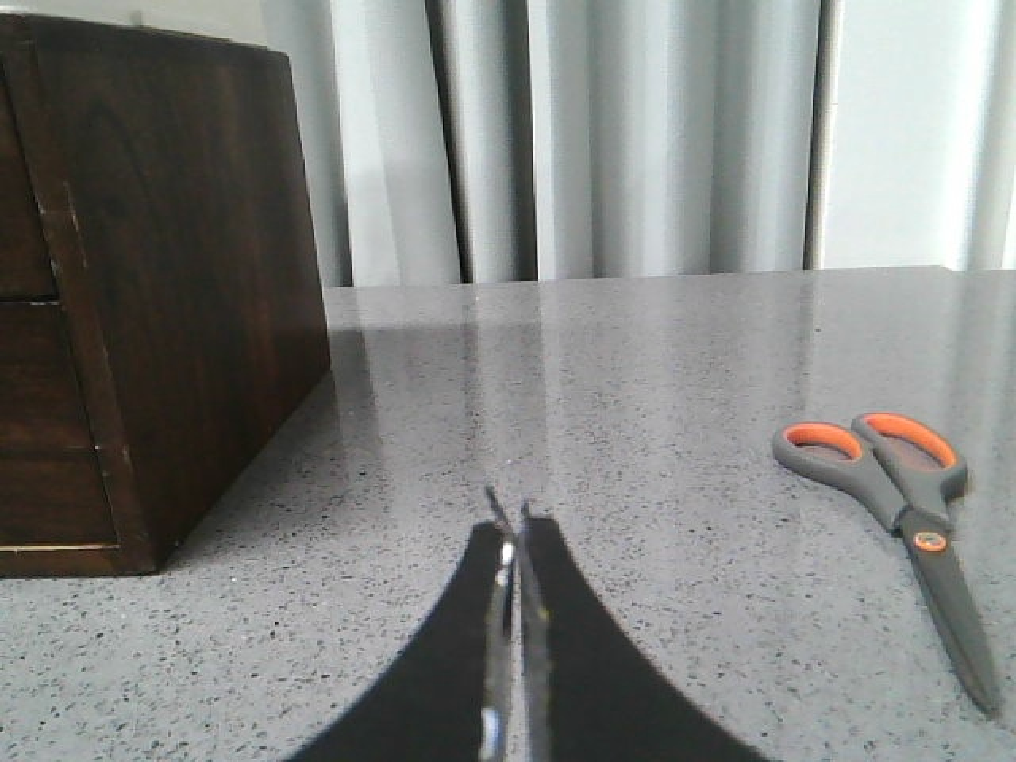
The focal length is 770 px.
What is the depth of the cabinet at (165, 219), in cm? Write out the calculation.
Real span ~ 22.0 cm
Edge pixels: (165, 32), (165, 564)
Span in pixels = 564 - 32 = 532 px
Distance = focal length * real span / span in pixels = 770 * 22.0 / 532 = 31.8 cm
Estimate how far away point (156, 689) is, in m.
0.25
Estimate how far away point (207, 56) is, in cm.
36.6
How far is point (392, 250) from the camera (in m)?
0.76
